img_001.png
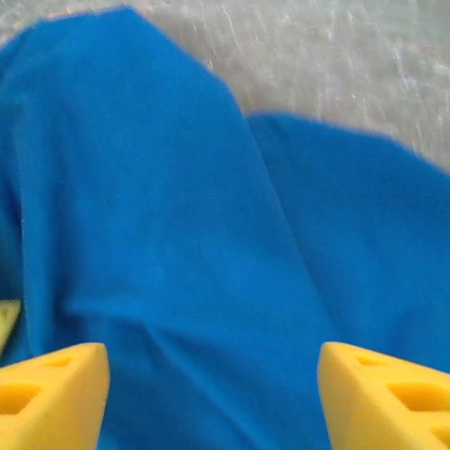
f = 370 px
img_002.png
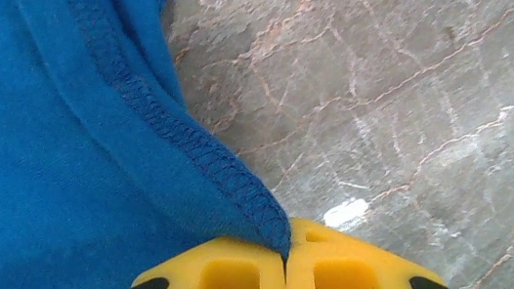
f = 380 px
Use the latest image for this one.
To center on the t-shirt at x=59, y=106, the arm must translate left.
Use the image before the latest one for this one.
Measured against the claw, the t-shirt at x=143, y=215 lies left.
